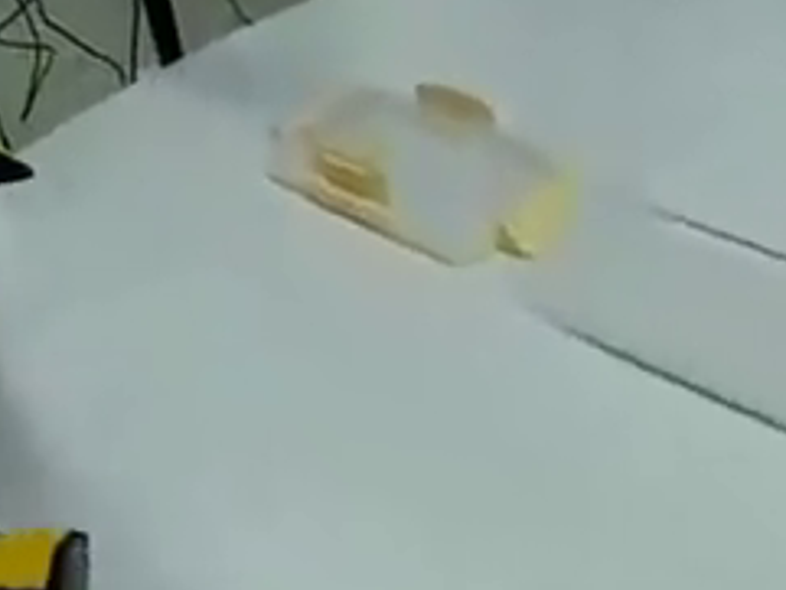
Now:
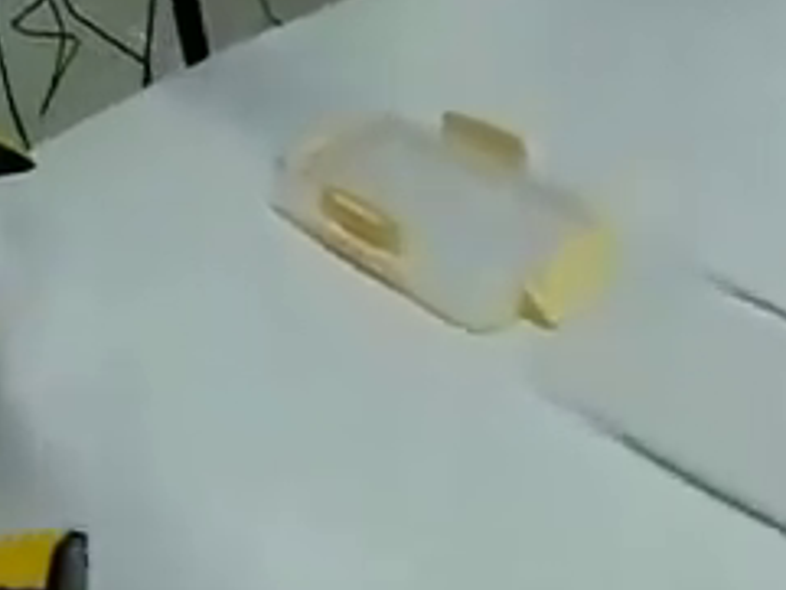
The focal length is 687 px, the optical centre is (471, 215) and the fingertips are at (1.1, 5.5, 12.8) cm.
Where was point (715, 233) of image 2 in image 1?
[671, 177]
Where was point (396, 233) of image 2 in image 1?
[383, 184]
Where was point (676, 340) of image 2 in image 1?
[642, 265]
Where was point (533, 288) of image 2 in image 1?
[508, 224]
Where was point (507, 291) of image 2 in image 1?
[485, 229]
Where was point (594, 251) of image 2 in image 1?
[561, 196]
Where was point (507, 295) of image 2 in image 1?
[485, 232]
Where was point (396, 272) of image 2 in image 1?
[383, 219]
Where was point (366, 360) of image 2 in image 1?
[364, 294]
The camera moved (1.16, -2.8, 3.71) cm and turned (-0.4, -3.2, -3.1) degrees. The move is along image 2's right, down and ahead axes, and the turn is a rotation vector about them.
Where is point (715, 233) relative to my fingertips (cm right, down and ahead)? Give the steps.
Match in image 1: (671, 177)
Lens distortion: small
Without the rotation = (671, 177) rotated by (0.4, 3.2, 3.1) degrees = (715, 184)
Parallax in y = 184 - 233 = -49 px
Pixels from centre = 184 - 215 = -31 px
Depth = (focal length · move down - pixels from centre · move ahead) / parallax = (687 · (-2.8) - (-31) · 3.71) / (-49) = (-1923.6 - (-115.01)) / (-49) = -1808.59 / (-49) = 36.9 cm
Right of the camera ≈ 13.8 cm
Down from the camera ≈ 1.0 cm
From the fingertips = (right, down, depth) - fingertips = (13.8, 1.0, 36.9) - (1.1, 5.5, 12.8) = (12.7, -4.5, 24.1) cm
Between the fingers? no
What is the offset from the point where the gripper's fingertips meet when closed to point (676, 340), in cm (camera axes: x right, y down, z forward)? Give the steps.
Match in image 1: (642, 265)
Lens distortion: small
Without the rotation = (642, 265) rotated by (0.4, 3.2, 3.1) degrees = (680, 271)
Parallax in y = 271 - 340 = -69 px
Pixels from centre = 271 - 215 = 56 px
Depth = (focal length · move down - pixels from centre · move ahead) / parallax = (687 · (-2.8) - 56 · 3.71) / (-69) = (-1923.6 - 207.76) / (-69) = -2131.36 / (-69) = 30.9 cm
Right of the camera ≈ 9.7 cm
Down from the camera ≈ 5.9 cm
From the fingertips = (right, down, depth) - fingertips = (9.7, 5.9, 30.9) - (1.1, 5.5, 12.8) = (8.6, 0.4, 18.1) cm
Between the fingers? no
